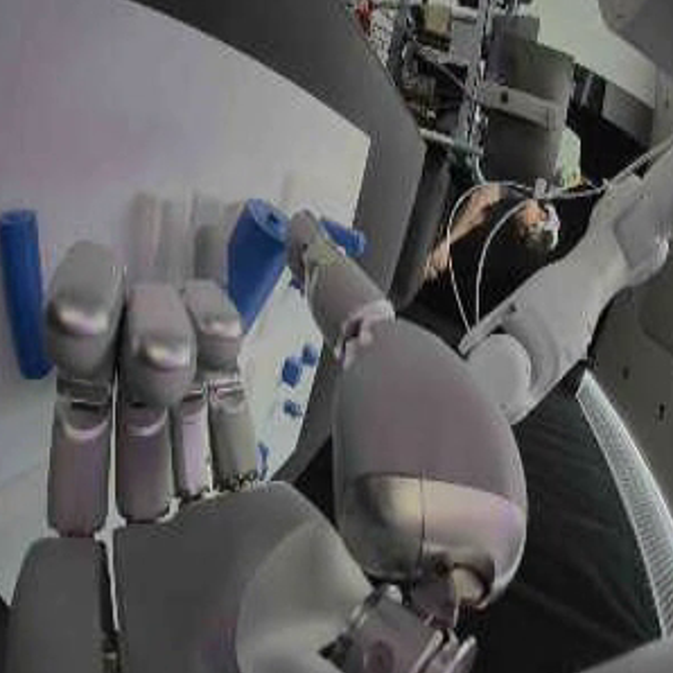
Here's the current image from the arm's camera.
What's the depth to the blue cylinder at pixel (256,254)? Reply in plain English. About 14.4 centimetres from the camera.
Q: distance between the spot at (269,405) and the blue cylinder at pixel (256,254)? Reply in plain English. I get 19.4 centimetres.
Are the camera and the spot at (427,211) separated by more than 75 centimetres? Yes
